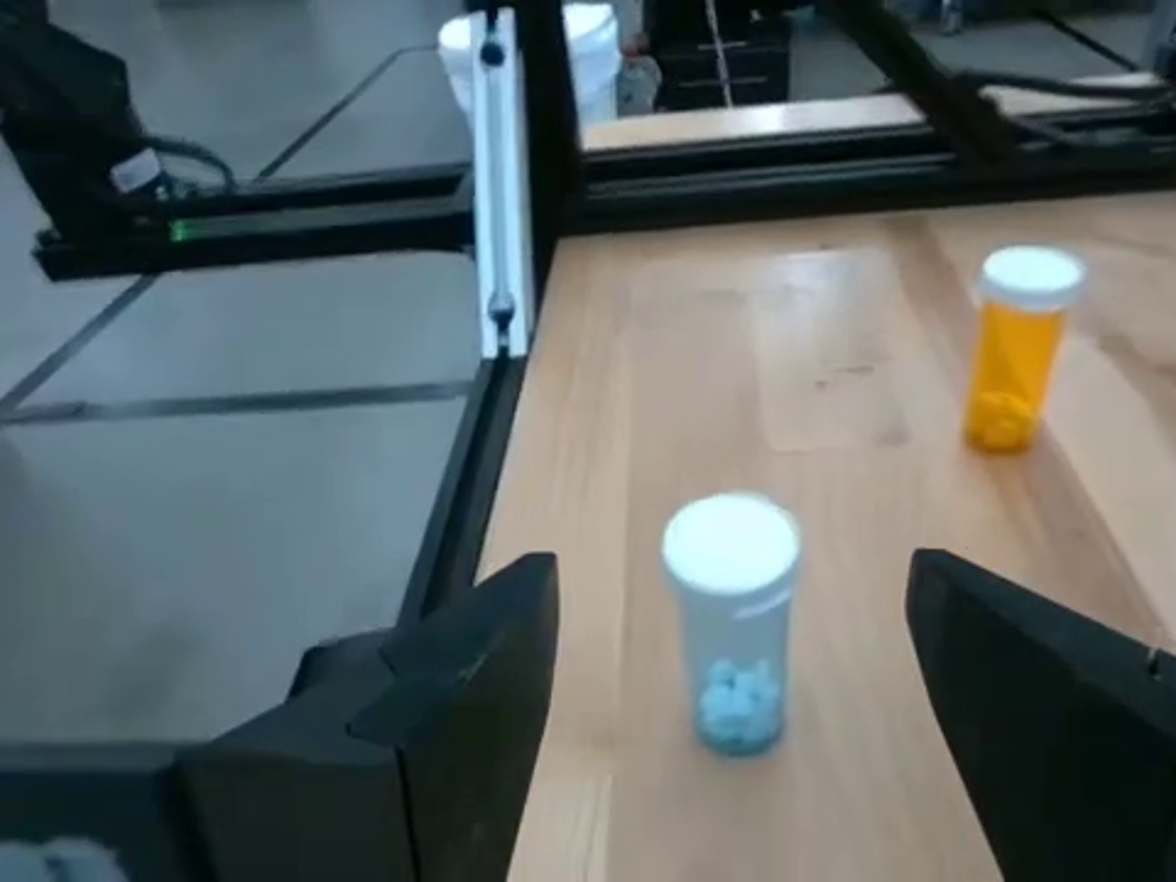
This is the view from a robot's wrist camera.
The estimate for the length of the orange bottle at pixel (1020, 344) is 0.07 m.
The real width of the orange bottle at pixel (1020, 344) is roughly 0.02 m.
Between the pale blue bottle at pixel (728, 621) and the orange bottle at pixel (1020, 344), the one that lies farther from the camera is the orange bottle.
